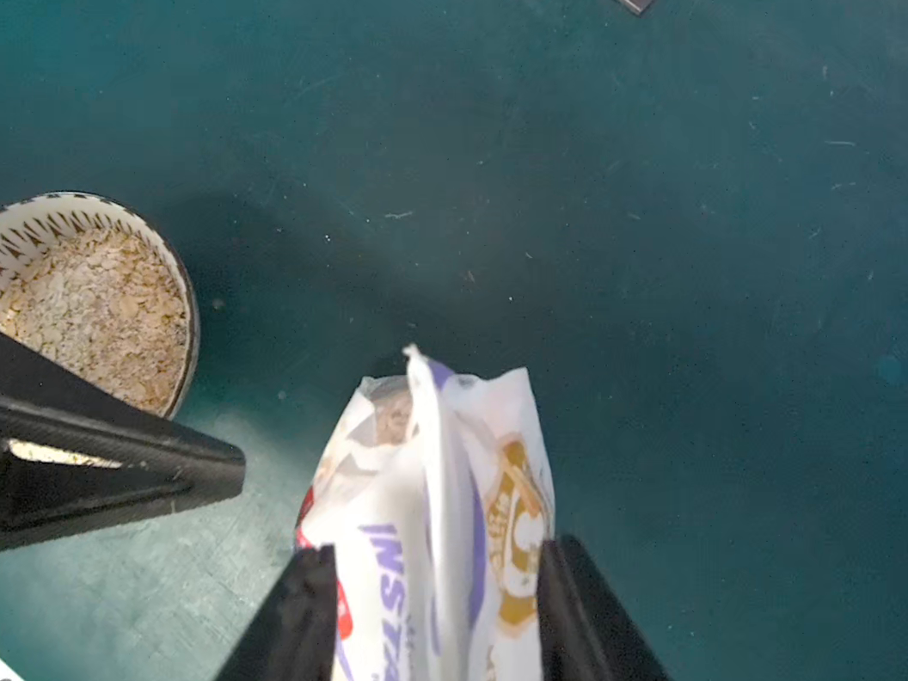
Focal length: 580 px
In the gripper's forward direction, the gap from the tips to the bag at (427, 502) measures 24 millimeters.
